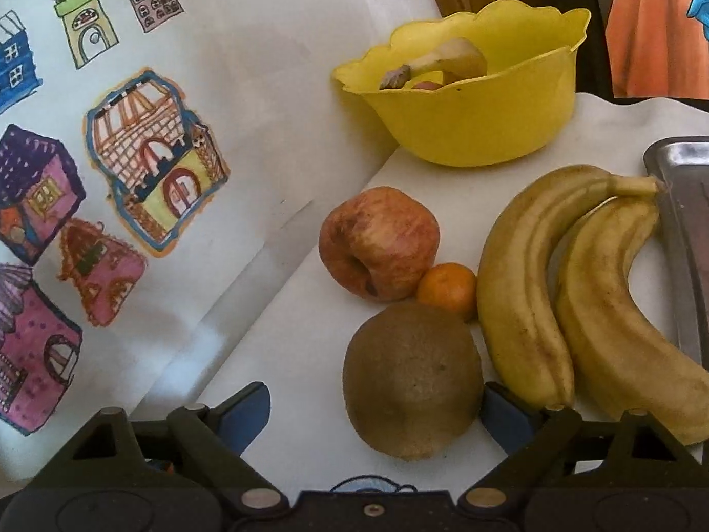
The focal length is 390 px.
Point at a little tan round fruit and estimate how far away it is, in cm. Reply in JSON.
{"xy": [411, 378], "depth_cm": 11.8}
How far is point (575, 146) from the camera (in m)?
0.266
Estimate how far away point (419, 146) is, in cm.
28.2
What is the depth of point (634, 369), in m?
0.107
